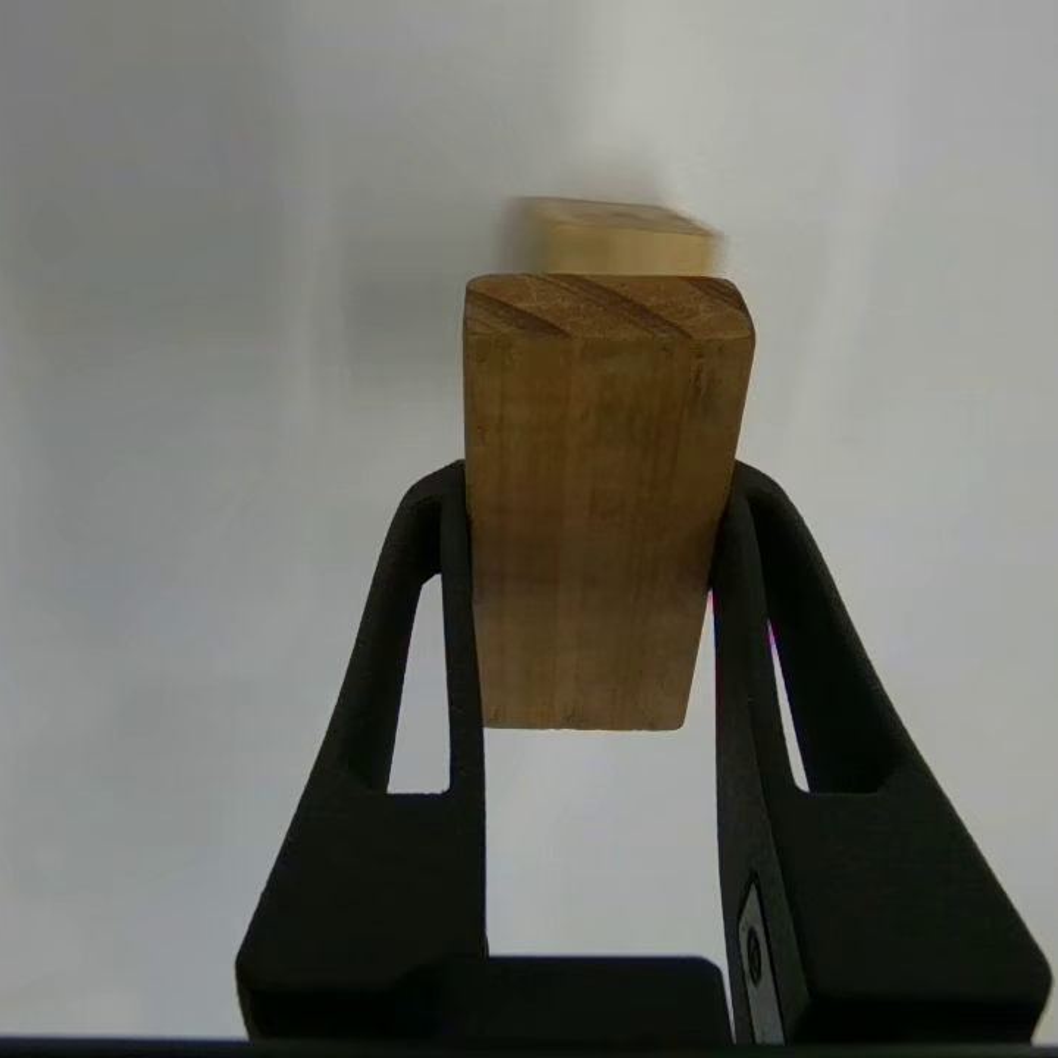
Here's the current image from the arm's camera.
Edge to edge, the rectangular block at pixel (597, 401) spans 33 mm.
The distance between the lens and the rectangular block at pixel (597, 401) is 117 mm.
